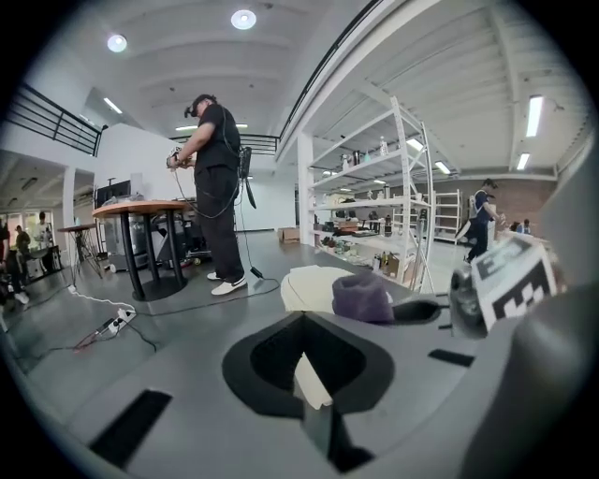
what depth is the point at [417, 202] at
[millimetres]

1032 millimetres

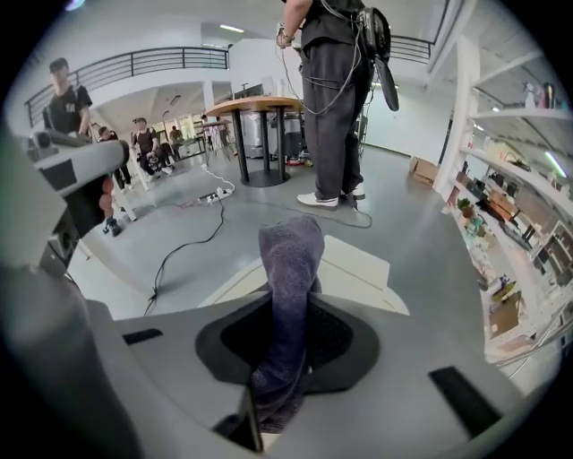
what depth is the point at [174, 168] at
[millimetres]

2517 millimetres

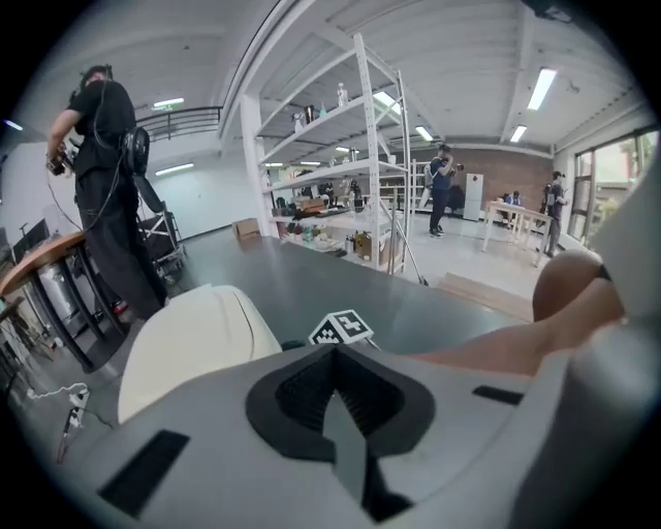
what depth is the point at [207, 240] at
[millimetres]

3047 millimetres

